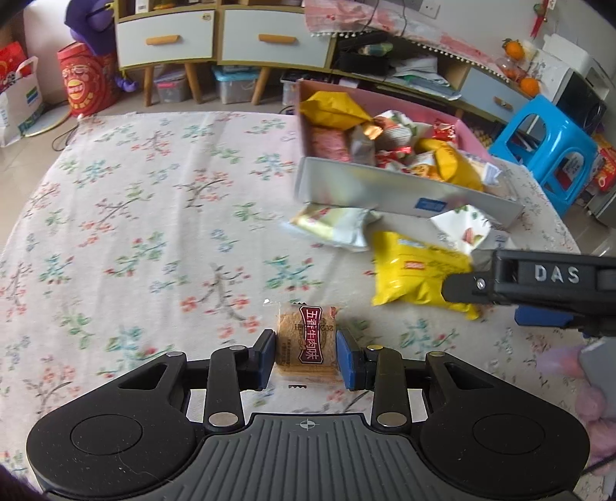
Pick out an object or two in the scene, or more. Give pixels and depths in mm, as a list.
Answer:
- small biscuit packet (306, 343): 141 mm
- white packet (464, 229): 228 mm
- pale green packet (335, 226): 197 mm
- yellow packet (420, 270): 194 mm
- desk (127, 216): 210 mm
- long snack box (385, 189): 231 mm

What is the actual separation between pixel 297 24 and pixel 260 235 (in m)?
0.883

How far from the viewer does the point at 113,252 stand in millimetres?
189

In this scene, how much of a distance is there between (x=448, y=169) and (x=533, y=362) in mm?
205

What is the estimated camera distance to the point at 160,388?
6.8cm

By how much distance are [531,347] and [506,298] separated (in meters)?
0.163

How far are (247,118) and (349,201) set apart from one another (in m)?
0.185

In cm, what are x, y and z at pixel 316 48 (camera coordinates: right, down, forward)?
(2.5, -72.9, 76.3)

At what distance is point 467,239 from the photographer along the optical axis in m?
0.222

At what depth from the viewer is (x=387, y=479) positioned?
41 millimetres

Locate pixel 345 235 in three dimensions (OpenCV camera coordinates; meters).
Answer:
(0.025, -0.021, 0.192)

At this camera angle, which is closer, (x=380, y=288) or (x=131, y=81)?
(x=380, y=288)

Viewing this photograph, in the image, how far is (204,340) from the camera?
0.169 meters

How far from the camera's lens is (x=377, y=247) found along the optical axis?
0.222m

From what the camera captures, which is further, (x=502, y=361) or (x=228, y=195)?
(x=228, y=195)

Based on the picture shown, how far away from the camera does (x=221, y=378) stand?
77 mm

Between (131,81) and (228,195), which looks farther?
(131,81)

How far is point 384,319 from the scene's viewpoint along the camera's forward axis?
7.71 inches
